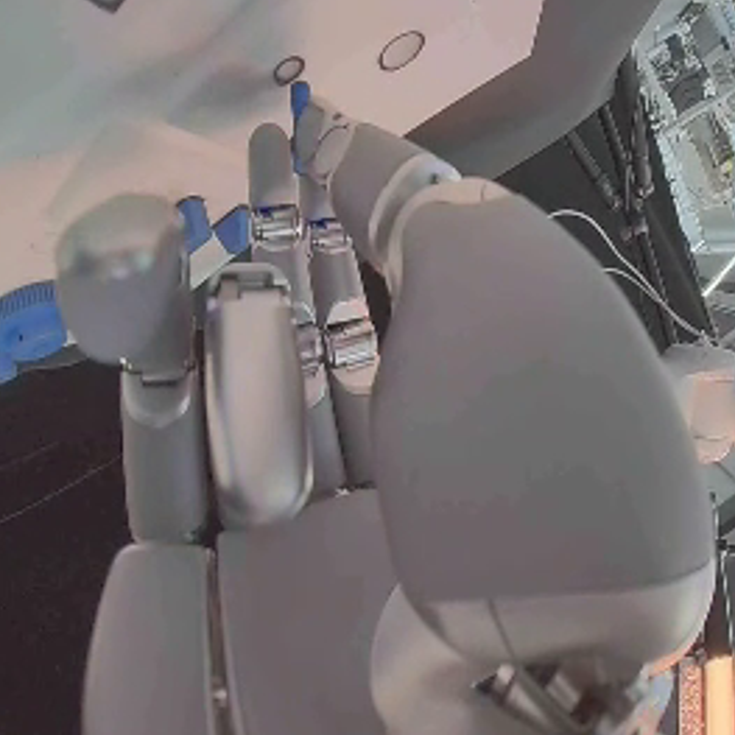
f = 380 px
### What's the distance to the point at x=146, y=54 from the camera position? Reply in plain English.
3.2 inches, roughly.

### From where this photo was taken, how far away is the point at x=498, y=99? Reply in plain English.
Its depth is about 9.9 inches.

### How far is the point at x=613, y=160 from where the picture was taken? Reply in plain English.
That's 21.7 inches.

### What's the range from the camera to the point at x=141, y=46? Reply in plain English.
Maybe 3.1 inches.

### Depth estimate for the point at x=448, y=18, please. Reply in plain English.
The depth is 5.1 inches.

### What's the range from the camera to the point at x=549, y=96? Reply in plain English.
Around 12.2 inches.

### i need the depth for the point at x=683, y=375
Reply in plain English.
Close to 13.3 inches.

